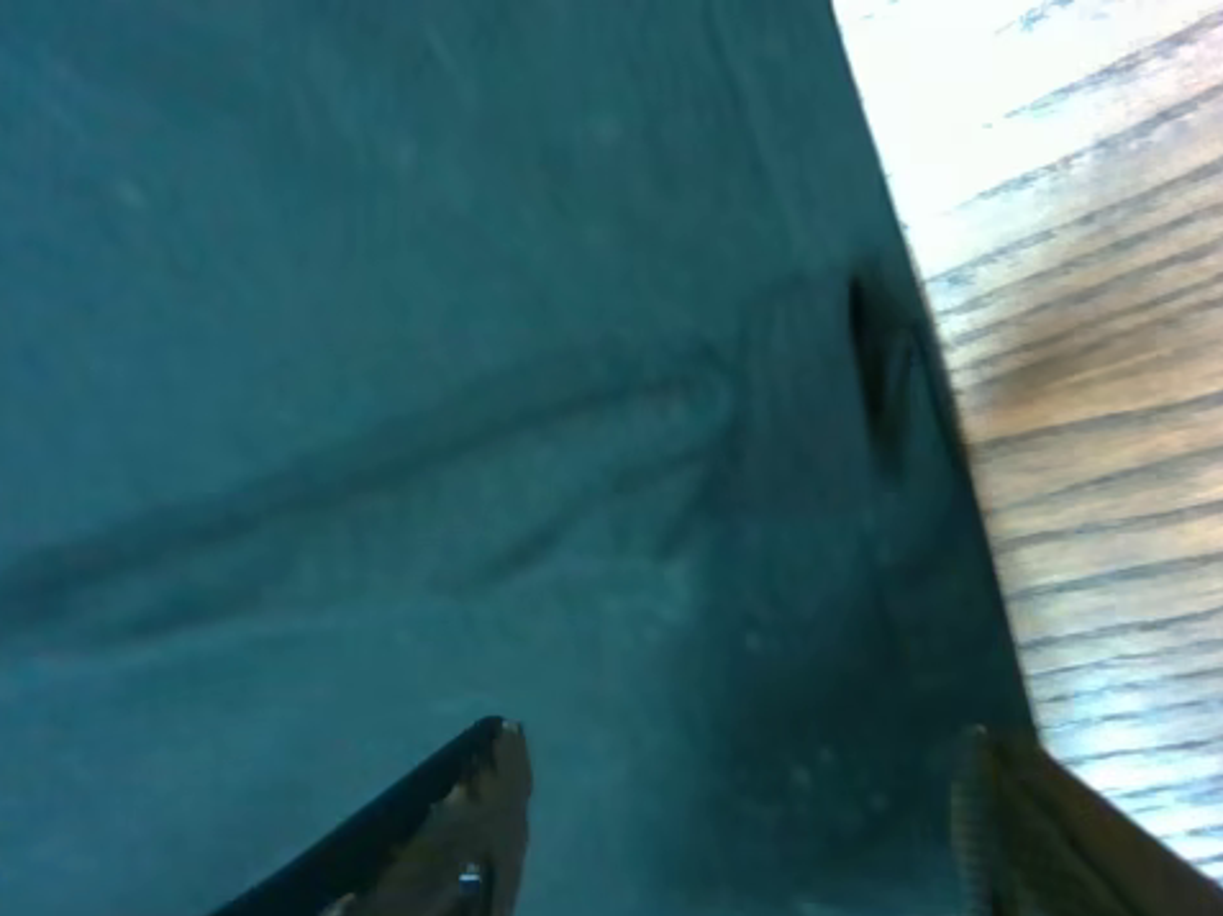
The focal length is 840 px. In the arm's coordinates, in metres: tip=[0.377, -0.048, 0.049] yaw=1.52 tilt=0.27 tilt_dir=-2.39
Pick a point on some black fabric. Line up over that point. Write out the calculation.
Black fabric: pixel (434, 398)
Spot straight below the gripper: (802, 580)
Gap right in the picture ~ -0.071 m
Gap up in the picture ~ 0.030 m
Picture right, in the arm's axes = (cos(yaw), sin(yaw)) = (cos(1.52), sin(1.52)) = (0.051, 0.999)
Picture up, in the arm's axes = (-sin(yaw), cos(yaw)) = (-0.999, 0.051)
Move = gap right * picture right + gap up * picture up = -0.071 * (0.051, 0.999) + 0.030 * (-0.999, 0.051) = (-0.034, -0.069) m
Target = tip + move = (0.377, -0.048) + (-0.034, -0.069) = (0.343, -0.117) m
Distance to move = sqrt((-0.034)**2 + (-0.069)**2) = 0.077 m
Lined up already (within 0.02 m)? 0.077 >= 0.02, so no
